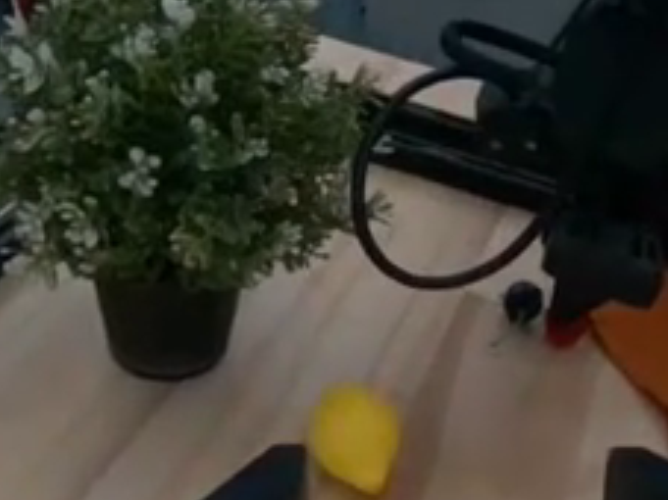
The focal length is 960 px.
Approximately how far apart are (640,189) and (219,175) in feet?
0.651

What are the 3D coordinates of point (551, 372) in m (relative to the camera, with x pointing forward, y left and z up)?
(0.554, -0.129, -0.073)

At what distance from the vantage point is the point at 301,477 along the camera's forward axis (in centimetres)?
9.7

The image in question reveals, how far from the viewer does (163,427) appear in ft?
1.595

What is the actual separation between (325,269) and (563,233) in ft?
0.660

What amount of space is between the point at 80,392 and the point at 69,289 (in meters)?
0.088

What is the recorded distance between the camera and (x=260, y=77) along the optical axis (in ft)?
1.296

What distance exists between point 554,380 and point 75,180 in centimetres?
29.5

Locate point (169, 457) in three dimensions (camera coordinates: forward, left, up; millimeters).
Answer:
(469, 81, -103)

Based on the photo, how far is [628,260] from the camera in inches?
17.34

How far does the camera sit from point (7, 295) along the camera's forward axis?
1.823ft

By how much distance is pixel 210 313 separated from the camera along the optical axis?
18.94 inches

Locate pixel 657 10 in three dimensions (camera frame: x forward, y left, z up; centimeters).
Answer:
(39.1, -13.2, 9.7)

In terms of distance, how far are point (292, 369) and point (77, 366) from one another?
0.116 metres

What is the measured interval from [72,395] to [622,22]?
1.057ft

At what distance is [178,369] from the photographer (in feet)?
1.659

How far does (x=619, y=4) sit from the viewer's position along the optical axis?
388 mm

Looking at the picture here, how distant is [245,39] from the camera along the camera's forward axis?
391 millimetres
